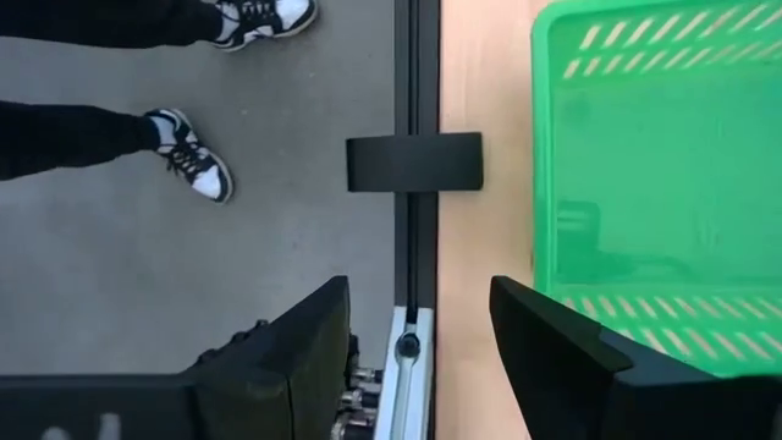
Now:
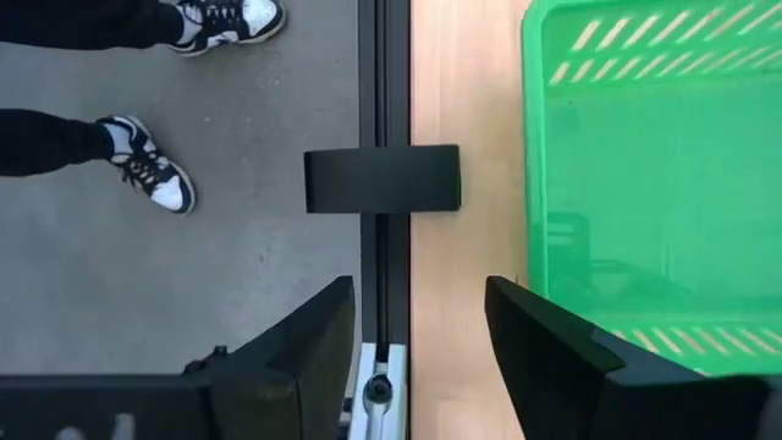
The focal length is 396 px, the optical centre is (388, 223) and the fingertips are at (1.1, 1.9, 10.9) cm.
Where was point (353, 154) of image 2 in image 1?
[390, 140]
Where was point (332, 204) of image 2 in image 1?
[371, 184]
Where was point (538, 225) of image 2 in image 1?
[543, 209]
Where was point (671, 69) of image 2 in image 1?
[674, 63]
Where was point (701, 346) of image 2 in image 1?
[700, 314]
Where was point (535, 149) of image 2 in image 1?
[542, 145]
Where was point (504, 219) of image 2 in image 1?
[521, 197]
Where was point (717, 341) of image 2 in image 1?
[715, 309]
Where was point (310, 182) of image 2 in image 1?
[352, 165]
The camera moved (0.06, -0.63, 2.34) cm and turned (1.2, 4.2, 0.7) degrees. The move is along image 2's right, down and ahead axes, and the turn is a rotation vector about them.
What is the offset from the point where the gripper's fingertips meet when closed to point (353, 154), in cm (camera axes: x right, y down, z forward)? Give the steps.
Match in image 1: (390, 140)
Lens distortion: small
With the camera's turn undone = (390, 140) rotated by (-1.2, -4.2, -0.7) degrees = (360, 149)
Shift in x = 360 − 353 = 7 px, too small to triangulate
Estimated depth ≈ 14.8 cm
Right of the camera = (x − centre x) × depth ÷ focal length = (353 − 388) × 14.8 ÷ 396 = -1.3 cm
Down from the camera = (y − centre y) × depth ÷ focal length = (154 − 223) × 14.8 ÷ 396 = -2.6 cm
Offset = (right, down, depth) − fingertips = (-1.3, -2.6, 14.8) − (1.1, 1.9, 10.9) = (-2.4, -4.5, 3.9) cm
Is that point where the fingertips would close? no
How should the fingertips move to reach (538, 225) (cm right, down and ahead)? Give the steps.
Match in image 1: (543, 209)
Lens distortion: small
With the camera's turn undone = (543, 209) rotated by (-1.2, -4.2, -0.7) degrees = (510, 216)
Shift in x = 510 − 538 = -28 px
Pixels from centre = 510 − 388 = 122 px
Depth = (focal length × move right − pixels from centre × move ahead) ÷ shift = (396 × 0.06 − 122 × 2.34) ÷ (-28) = (23.76 − 285.48) ÷ (-28) = -261.72 ÷ (-28) = 9.3 cm
Right of the camera = (x − centre x) × depth ÷ focal length = (538 − 388) × 9.3 ÷ 396 = 3.5 cm
Down from the camera = (y − centre y) × depth ÷ focal length = (225 − 223) × 9.3 ÷ 396 = 0.0 cm
Offset = (right, down, depth) − fingertips = (3.5, 0.0, 9.3) − (1.1, 1.9, 10.9) = (2.4, -1.9, -1.6) cm
Is that point where the fingertips would close? no
